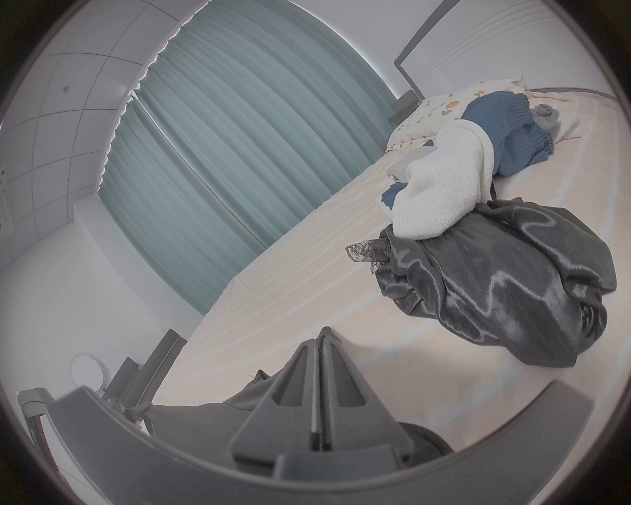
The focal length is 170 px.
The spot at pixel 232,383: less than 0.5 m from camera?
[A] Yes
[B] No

[A] Yes

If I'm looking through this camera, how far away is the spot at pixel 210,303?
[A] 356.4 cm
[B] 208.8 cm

[B] 208.8 cm

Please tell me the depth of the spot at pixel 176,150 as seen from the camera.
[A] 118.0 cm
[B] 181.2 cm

[A] 118.0 cm

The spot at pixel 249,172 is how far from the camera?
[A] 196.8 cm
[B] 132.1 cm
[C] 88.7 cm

[B] 132.1 cm

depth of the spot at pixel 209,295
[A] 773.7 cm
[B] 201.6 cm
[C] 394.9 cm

[B] 201.6 cm

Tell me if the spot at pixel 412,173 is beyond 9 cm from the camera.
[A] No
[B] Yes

[B] Yes

